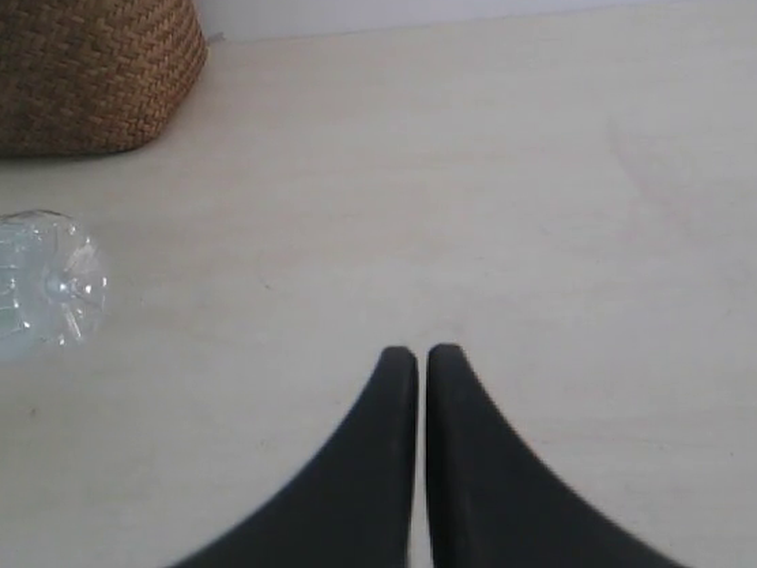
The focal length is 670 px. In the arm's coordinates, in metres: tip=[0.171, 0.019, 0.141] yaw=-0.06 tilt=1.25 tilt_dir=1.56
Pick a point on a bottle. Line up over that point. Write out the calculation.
Bottle: pixel (51, 275)
Going straight down, the gripper lands: below the picture
Error right in the picture: about -0.233 m
Error up in the picture: about 0.204 m
Picture right, in the arm's axes = (cos(yaw), sin(yaw)) = (cos(-0.06), sin(-0.06)) = (0.998, -0.060)
Picture up, in the arm's axes = (-sin(yaw), cos(yaw)) = (0.060, 0.998)
Move = error right * picture right + error up * picture up = -0.233 * (0.998, -0.060) + 0.204 * (0.060, 0.998) = (-0.220, 0.218) m
Goal = tip + move = (0.171, 0.019) + (-0.220, 0.218) = (-0.049, 0.237) m
Length of the move = sqrt((-0.220)^2 + 0.218^2) = 0.310 m
Lined up to begin with (within 0.02 m)? 0.310 >= 0.02, so no
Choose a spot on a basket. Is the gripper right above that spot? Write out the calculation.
Basket: pixel (101, 49)
Going straight down, the gripper lands: below the picture
Error right in the picture: about -0.219 m
Error up in the picture: about 0.333 m
Picture right, in the arm's axes = (cos(yaw), sin(yaw)) = (cos(-0.06), sin(-0.06)) = (0.998, -0.060)
Picture up, in the arm's axes = (-sin(yaw), cos(yaw)) = (0.060, 0.998)
Move = error right * picture right + error up * picture up = -0.219 * (0.998, -0.060) + 0.333 * (0.060, 0.998) = (-0.199, 0.345) m
Goal = tip + move = (0.171, 0.019) + (-0.199, 0.345) = (-0.028, 0.364) m
Length of the move = sqrt((-0.199)^2 + 0.345^2) = 0.398 m
Lined up (within 0.02 m)? 0.398 >= 0.02, so no
